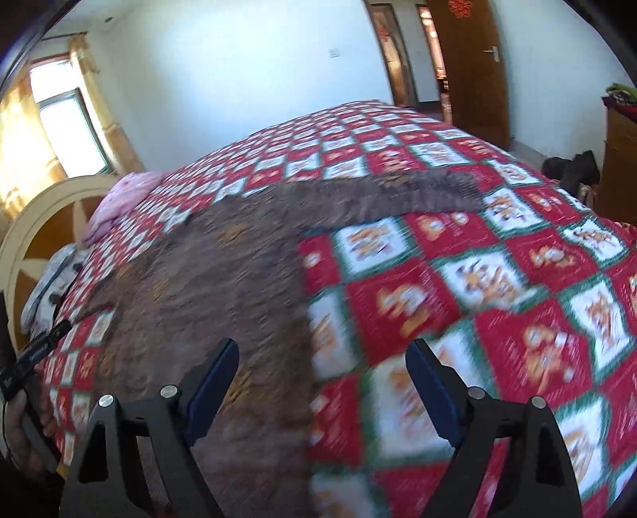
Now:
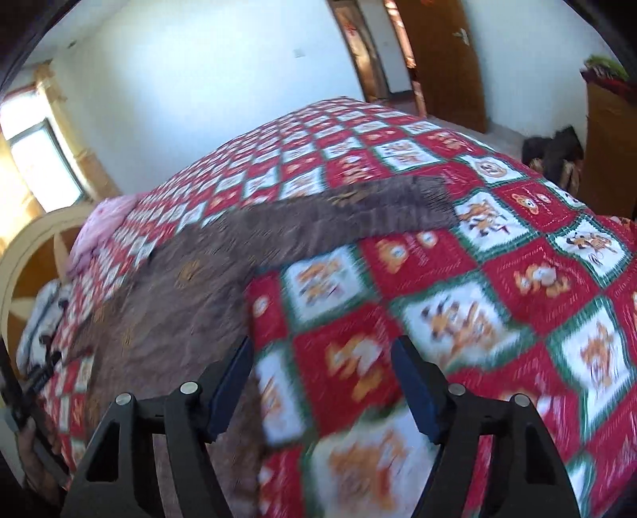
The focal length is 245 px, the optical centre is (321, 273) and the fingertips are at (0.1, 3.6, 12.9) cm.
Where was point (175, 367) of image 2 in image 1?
[217, 312]
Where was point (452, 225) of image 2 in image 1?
[479, 210]
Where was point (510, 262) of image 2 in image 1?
[527, 242]
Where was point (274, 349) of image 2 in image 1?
[326, 294]
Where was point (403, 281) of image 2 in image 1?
[441, 246]
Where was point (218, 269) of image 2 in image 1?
[267, 230]
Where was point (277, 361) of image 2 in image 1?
[330, 303]
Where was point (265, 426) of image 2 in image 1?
[316, 360]
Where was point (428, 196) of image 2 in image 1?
[462, 184]
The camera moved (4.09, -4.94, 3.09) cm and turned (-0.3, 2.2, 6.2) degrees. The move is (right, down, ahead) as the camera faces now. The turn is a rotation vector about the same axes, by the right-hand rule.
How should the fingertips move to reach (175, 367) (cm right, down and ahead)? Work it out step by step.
Match in image 1: (217, 312)
Lens distortion: too large to triangulate
Estimated depth ≈ 23.0 cm
Right of the camera ≈ -16.8 cm
Down from the camera ≈ 10.7 cm
From the fingertips = (right, down, depth) − fingertips = (-16.8, 10.7, 23.0) − (0.1, 3.6, 12.9) = (-16.9, 7.1, 10.1) cm
Between the fingers? no
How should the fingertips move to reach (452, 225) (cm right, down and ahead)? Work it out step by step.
Match in image 1: (479, 210)
Lens distortion: too large to triangulate
Estimated depth ≈ 22.3 cm
Right of the camera ≈ 13.4 cm
Down from the camera ≈ -4.9 cm
From the fingertips = (right, down, depth) − fingertips = (13.4, -4.9, 22.3) − (0.1, 3.6, 12.9) = (13.3, -8.5, 9.4) cm
Between the fingers? no
